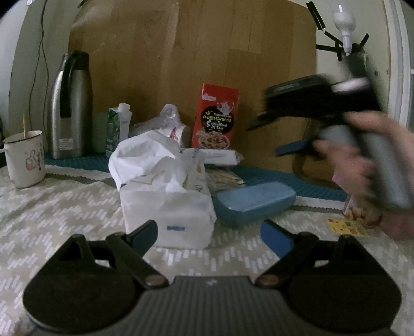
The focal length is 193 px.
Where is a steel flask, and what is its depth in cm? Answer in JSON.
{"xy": [70, 103], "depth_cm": 31.2}
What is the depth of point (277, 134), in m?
0.509
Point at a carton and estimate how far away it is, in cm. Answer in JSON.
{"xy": [118, 129], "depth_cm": 37.7}
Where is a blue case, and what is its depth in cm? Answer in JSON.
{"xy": [253, 201], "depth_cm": 23.1}
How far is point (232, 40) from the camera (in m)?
0.410
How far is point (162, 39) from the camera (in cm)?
40.1
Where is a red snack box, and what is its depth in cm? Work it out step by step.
Position in the image: (214, 116)
Edges: (196, 114), (234, 121)
Size in the image = √((234 − 196)² + (121 − 114)²) = 39 px
Physical size ≈ 8.2 cm
Distance from the camera = focal length × physical size / size in the image = 193 × 8.2 / 39 = 40.6 cm
